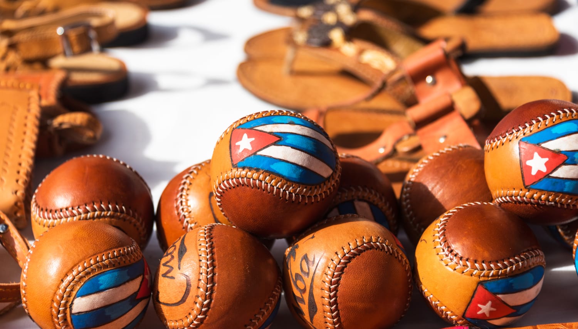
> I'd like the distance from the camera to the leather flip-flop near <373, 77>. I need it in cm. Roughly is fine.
66
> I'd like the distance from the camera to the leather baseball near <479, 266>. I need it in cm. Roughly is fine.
39
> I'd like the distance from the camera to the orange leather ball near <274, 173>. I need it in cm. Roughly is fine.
40
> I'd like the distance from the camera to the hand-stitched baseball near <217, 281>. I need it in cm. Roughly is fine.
39
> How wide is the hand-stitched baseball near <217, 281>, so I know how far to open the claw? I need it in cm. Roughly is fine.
6
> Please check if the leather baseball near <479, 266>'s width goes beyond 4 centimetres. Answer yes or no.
Yes
